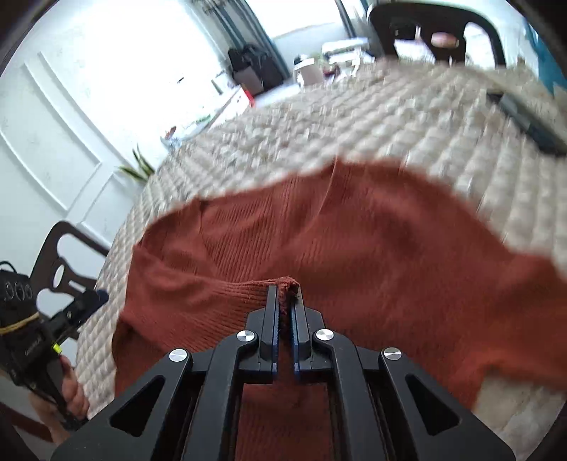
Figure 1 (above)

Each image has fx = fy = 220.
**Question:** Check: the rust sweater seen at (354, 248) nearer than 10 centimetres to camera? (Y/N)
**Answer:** N.

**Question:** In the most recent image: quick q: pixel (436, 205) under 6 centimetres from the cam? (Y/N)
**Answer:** N.

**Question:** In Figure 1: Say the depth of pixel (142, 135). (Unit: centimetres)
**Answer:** 147 centimetres.

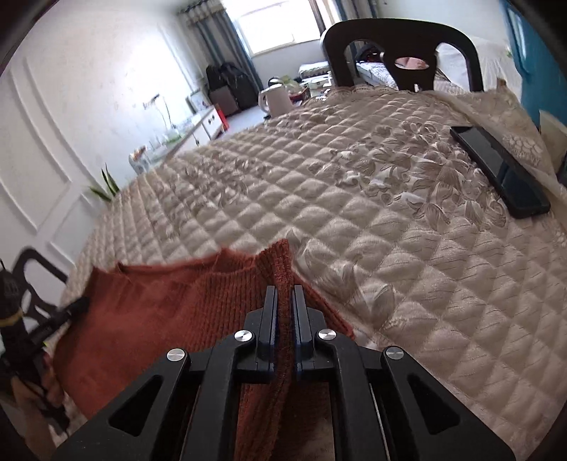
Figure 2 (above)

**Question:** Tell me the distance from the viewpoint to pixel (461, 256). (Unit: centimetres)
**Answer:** 12 centimetres.

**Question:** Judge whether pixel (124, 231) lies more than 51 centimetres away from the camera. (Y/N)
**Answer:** N.

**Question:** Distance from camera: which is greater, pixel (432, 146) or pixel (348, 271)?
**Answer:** Pixel (432, 146).

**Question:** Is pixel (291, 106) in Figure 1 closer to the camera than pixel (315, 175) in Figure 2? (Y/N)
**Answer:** N.

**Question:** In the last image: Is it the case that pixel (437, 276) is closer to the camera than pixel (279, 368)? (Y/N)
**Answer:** N.

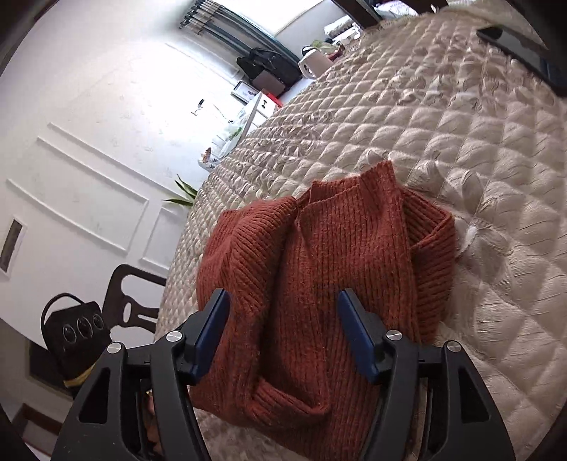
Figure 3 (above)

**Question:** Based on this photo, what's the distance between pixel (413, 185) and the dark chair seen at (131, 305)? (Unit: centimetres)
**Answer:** 98 centimetres.

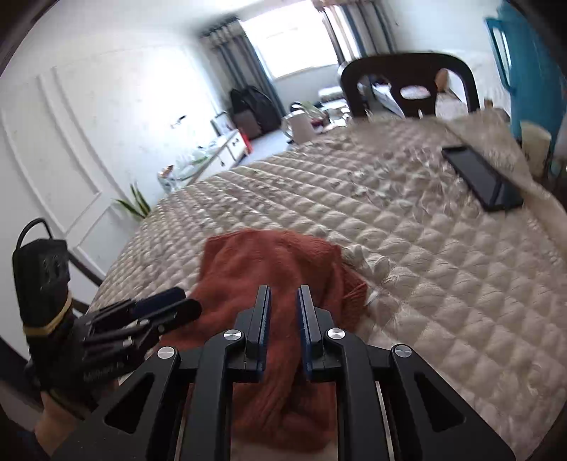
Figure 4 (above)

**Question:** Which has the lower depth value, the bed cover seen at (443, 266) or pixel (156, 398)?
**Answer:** Pixel (156, 398).

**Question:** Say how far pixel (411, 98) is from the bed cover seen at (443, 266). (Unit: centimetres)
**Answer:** 49 centimetres.

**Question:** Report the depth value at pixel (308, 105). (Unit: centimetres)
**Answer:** 150 centimetres.

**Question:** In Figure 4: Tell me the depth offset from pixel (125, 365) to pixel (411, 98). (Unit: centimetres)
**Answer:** 32 centimetres.

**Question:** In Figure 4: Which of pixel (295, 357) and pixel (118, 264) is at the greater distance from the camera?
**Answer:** Pixel (118, 264).

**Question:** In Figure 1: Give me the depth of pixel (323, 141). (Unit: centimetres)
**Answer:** 25 centimetres.

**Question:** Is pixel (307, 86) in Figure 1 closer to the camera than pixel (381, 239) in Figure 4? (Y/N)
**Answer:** N.

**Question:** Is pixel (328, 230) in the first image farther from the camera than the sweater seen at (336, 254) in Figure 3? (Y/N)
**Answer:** Y.

